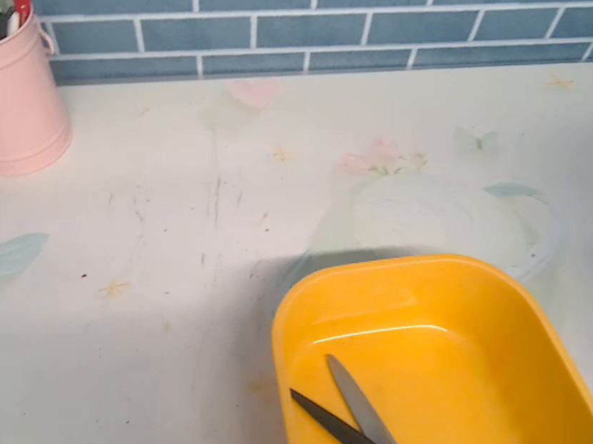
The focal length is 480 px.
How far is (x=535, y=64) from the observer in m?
0.60

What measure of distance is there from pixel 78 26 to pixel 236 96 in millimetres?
182

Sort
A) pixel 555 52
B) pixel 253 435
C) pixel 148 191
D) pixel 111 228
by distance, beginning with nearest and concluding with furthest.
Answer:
1. pixel 253 435
2. pixel 111 228
3. pixel 148 191
4. pixel 555 52

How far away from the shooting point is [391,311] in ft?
1.12

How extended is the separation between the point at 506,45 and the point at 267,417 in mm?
505

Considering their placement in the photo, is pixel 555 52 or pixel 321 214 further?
pixel 555 52

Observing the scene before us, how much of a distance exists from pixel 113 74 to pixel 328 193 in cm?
29.4

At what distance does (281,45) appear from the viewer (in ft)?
1.80

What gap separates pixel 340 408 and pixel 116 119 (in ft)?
1.13

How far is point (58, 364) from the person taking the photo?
31.6 centimetres

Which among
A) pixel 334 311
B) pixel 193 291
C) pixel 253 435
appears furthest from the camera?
pixel 193 291

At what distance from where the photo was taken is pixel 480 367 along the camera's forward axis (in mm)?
336

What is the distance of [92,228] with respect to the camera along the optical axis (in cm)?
39.0

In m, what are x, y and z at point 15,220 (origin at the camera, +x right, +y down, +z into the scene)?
(-0.244, 0.000, 0.390)

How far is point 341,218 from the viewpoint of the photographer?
421mm

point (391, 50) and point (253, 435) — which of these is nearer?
point (253, 435)

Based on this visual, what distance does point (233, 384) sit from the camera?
1.044 ft

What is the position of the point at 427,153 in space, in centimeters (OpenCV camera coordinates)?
(12.3, -6.0, 48.4)

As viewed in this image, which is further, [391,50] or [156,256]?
[391,50]

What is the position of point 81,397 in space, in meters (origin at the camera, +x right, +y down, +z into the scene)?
(-0.146, 0.112, 0.304)

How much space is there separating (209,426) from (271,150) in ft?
0.83

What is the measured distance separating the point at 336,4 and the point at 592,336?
0.38 meters

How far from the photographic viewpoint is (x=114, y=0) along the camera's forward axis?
48.2cm
